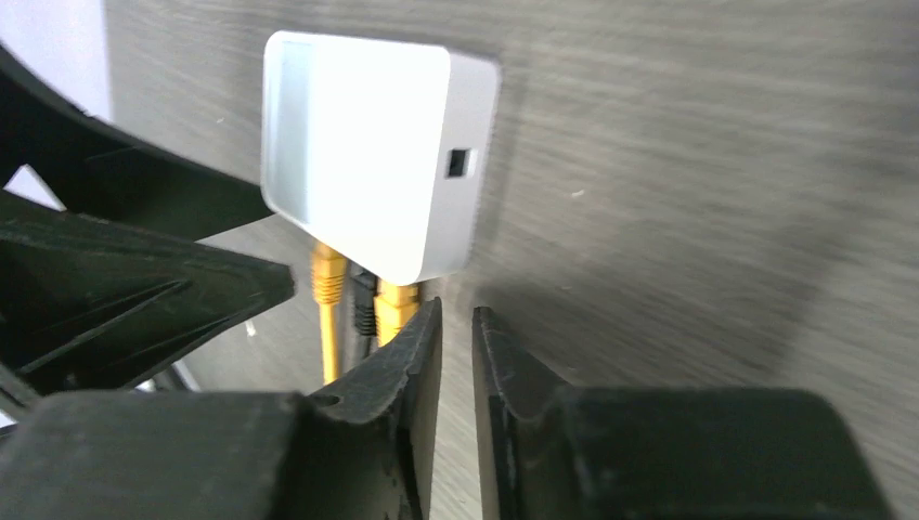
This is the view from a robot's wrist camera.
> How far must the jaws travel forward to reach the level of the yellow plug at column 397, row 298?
0.012 m
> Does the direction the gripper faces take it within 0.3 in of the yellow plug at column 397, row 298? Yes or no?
no
